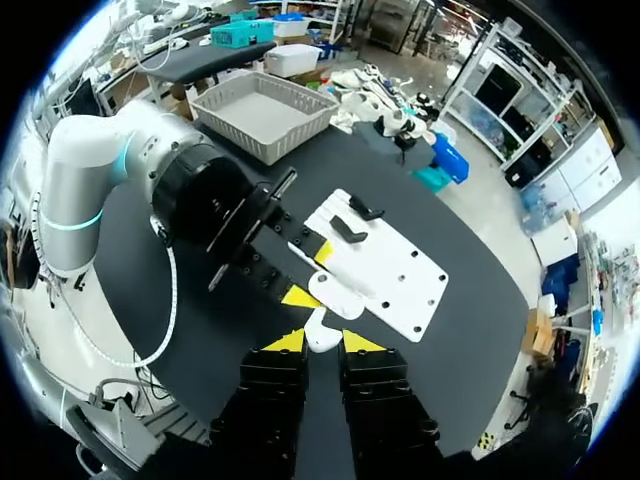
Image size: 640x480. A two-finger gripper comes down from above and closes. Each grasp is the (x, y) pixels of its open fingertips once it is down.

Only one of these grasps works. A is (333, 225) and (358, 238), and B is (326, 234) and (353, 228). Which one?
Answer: B

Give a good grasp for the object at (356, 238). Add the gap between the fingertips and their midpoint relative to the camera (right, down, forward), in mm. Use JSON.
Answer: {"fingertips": [[325, 220], [363, 248]], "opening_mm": 84, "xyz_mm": [36, -29, 374]}

